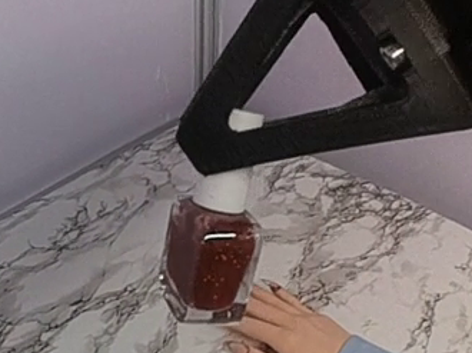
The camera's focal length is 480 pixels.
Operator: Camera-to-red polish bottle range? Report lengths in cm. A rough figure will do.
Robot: 14 cm
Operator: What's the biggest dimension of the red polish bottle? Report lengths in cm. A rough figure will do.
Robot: 4 cm
